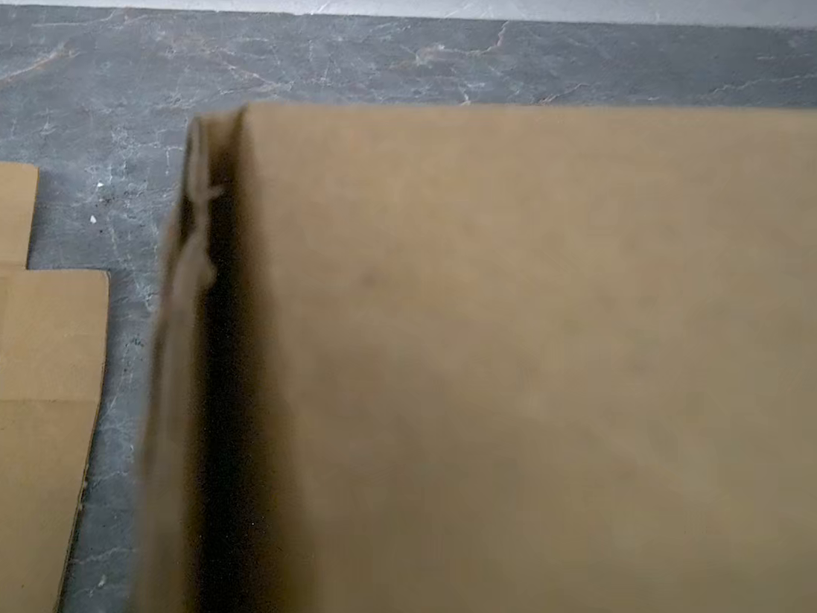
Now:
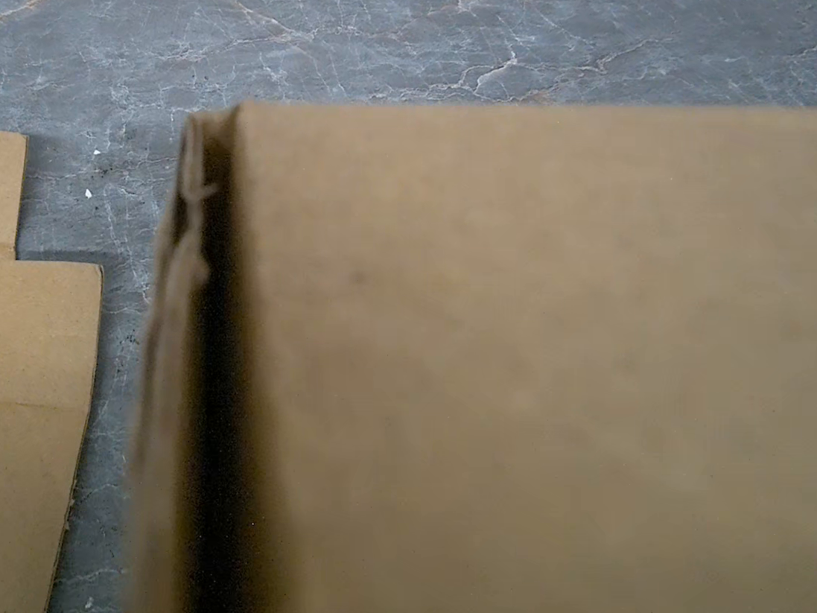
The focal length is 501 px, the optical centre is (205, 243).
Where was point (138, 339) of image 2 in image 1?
[143, 341]
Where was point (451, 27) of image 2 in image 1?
[411, 77]
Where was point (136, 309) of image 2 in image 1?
[140, 316]
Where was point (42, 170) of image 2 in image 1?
[50, 200]
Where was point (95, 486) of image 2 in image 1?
[106, 473]
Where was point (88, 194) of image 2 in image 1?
[93, 219]
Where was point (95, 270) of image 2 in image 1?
[104, 275]
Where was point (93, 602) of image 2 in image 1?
[106, 580]
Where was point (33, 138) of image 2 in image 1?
[42, 172]
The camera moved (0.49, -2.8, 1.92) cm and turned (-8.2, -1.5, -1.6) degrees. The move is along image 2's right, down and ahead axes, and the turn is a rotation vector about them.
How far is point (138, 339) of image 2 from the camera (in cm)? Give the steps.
In image 1: (143, 341)
Lens distortion: small
With the camera's turn undone = (143, 341) rotated by (8.2, 1.5, 1.6) degrees = (156, 266)
Shift in y = 266 - 339 = -73 px
Pixels from centre = 266 - 243 = 23 px
Depth = (focal length * move down - pixels from centre * move ahead) / shift = (501 * (-2.8) - 23 * 1.92) / (-73) = (-1402.8 - 44.16) / (-73) = -1446.96 / (-73) = 19.8 cm
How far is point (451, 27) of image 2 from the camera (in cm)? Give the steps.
In image 1: (411, 77)
Lens distortion: small, but non-square pixels can throw off triangulation
Depth: about 30.2 cm
